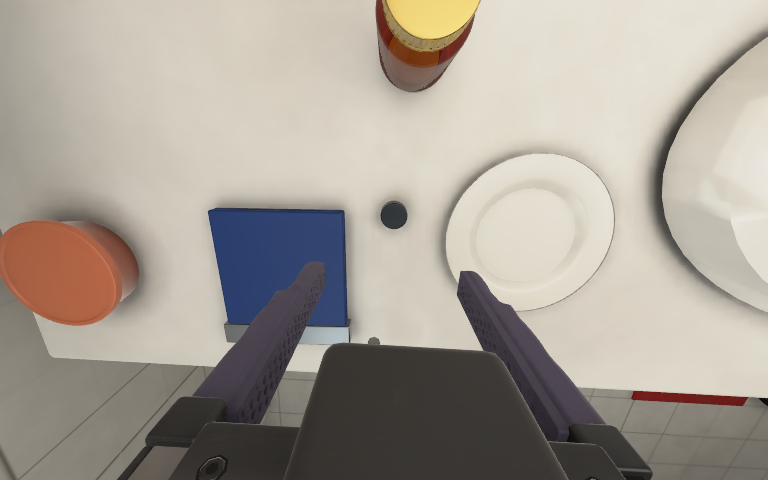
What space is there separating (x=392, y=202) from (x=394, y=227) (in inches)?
1.16

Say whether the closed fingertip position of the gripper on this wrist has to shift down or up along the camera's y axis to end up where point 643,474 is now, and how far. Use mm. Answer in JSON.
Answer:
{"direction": "down", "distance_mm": 28}

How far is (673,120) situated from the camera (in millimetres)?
302

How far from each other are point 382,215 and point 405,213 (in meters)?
0.027

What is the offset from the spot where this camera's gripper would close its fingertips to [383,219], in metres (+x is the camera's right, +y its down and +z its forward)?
(-0.005, -0.048, 0.155)

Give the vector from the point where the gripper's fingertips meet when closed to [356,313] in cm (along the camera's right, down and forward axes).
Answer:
(-4.3, 7.9, 21.6)

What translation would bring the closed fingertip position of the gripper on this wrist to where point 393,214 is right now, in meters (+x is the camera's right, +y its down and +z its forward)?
(0.006, -0.054, 0.153)

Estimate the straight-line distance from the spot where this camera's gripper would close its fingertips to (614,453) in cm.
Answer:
11.8

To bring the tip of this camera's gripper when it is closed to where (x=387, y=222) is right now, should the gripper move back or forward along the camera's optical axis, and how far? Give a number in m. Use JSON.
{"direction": "forward", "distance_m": 0.156}

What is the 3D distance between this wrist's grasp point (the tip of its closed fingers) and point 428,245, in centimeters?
19.1

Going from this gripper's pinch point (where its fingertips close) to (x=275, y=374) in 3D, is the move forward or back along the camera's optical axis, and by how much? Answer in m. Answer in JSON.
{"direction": "back", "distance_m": 0.073}

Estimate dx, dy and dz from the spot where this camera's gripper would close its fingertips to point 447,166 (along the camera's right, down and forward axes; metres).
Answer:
(0.070, -0.110, 0.153)

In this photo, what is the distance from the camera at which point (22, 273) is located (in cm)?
32.2

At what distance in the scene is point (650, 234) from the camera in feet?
1.121

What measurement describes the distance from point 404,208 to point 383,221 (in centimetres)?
2.9

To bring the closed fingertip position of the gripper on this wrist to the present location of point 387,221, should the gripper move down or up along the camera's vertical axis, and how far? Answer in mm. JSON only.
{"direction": "up", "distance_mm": 46}

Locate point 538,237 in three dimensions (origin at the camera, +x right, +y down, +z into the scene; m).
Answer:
(0.192, -0.003, 0.340)

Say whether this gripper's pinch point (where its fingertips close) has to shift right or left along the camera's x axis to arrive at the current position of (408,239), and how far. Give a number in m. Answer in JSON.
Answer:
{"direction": "right", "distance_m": 0.026}

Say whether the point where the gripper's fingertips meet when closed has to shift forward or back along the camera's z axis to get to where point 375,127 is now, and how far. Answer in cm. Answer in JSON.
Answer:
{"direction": "forward", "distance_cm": 14.1}

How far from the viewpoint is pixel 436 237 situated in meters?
0.347
